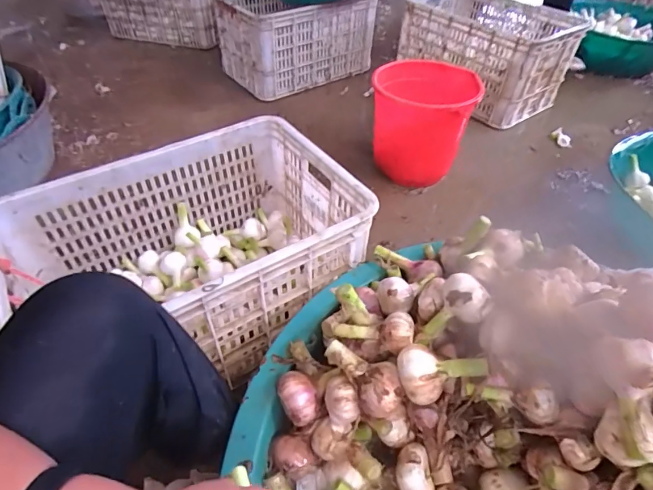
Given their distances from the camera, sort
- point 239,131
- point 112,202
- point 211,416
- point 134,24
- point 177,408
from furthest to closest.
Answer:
point 134,24 > point 239,131 > point 112,202 > point 211,416 > point 177,408

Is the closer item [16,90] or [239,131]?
[239,131]

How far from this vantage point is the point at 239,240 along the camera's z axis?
36.71 inches

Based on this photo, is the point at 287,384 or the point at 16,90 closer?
the point at 287,384

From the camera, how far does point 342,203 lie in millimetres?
736

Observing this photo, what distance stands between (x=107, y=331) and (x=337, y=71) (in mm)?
1469

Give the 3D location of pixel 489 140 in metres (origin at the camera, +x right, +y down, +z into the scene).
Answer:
(0.560, -0.358, 1.398)

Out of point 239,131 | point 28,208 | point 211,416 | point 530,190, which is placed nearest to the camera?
point 211,416

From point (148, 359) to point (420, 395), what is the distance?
271mm

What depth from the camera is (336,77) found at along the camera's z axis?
161.0 centimetres

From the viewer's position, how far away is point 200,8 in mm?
1811

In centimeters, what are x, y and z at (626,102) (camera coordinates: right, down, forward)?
(123.5, -58.6, 168.0)

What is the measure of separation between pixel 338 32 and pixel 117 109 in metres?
0.848

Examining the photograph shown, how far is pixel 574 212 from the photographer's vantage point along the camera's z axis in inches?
45.27

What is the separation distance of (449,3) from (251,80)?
81.1cm

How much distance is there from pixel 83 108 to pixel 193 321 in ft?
3.904

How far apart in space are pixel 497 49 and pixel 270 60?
2.437 ft

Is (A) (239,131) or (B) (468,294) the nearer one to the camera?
(B) (468,294)

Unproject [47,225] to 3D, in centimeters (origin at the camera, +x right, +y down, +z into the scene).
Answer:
(-48.2, -3.4, 70.2)

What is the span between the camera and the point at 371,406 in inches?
17.62

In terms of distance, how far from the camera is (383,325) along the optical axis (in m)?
0.490

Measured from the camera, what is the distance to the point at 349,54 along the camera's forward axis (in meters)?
1.583

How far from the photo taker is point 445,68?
3.690 feet
